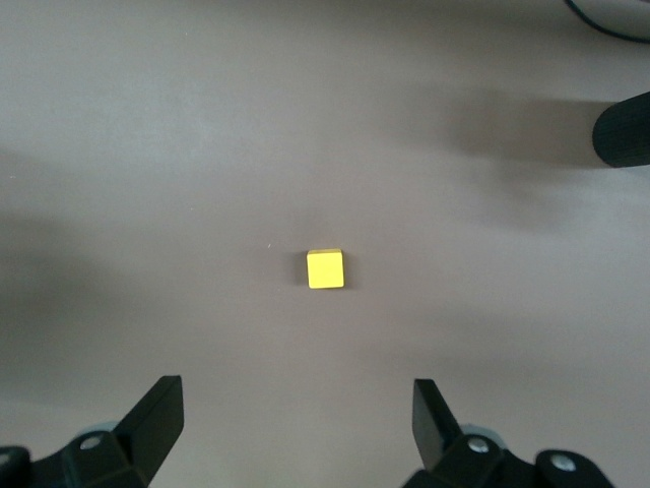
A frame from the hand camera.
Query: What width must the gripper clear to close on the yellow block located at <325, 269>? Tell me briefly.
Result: The yellow block located at <325, 269> is roughly 52 millimetres across.
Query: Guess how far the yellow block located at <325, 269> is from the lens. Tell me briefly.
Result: The yellow block located at <325, 269> has a depth from the camera of 562 millimetres.
